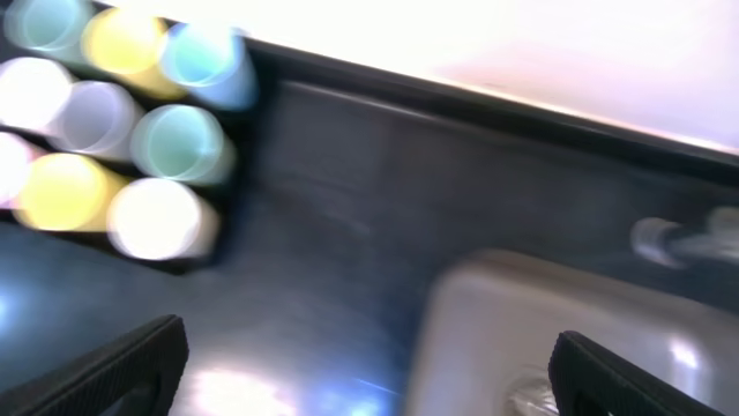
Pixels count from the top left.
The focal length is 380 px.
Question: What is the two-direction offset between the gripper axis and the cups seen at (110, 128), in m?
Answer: left: 0.265 meters / down: 0.029 meters

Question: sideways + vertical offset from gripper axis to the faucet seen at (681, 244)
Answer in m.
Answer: right: 0.298 meters / down: 0.123 meters

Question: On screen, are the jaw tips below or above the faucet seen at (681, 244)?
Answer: below

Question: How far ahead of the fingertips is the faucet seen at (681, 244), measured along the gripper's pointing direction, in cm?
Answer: 23.9 centimeters

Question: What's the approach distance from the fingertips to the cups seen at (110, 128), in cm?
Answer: 29.7 centimeters

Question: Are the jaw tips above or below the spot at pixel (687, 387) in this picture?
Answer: above

